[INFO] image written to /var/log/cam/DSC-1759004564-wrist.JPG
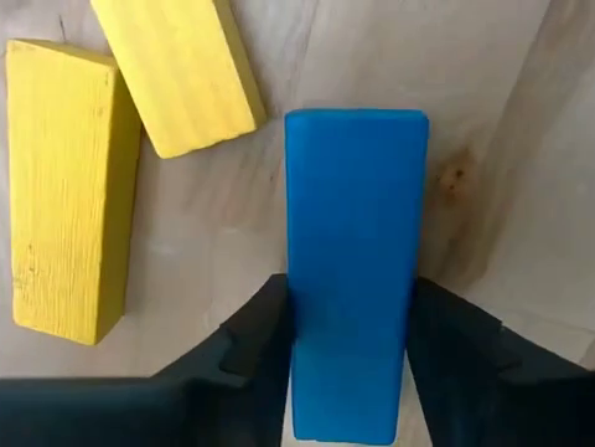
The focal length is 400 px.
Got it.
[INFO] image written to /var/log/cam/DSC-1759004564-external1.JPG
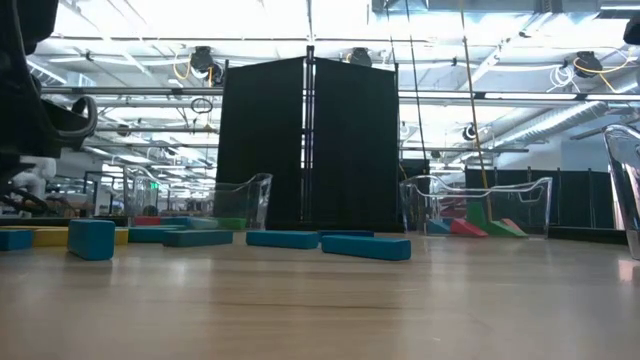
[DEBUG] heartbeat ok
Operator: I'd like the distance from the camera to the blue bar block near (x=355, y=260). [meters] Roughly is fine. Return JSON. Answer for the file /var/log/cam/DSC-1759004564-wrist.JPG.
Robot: {"estimate_m": 0.09}
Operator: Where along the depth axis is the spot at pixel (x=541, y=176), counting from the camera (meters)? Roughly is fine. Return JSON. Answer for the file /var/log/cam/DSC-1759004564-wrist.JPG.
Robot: {"estimate_m": 0.09}
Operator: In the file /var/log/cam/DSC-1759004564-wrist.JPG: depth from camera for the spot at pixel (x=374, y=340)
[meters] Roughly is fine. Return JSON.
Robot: {"estimate_m": 0.09}
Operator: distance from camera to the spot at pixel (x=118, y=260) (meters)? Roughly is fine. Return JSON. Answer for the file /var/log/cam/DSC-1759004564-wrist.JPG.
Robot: {"estimate_m": 0.11}
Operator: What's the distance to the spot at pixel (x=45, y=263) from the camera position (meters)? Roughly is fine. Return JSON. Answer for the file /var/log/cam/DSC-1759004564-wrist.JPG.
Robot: {"estimate_m": 0.10}
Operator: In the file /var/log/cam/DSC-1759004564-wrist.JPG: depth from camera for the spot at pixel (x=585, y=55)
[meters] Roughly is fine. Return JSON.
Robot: {"estimate_m": 0.08}
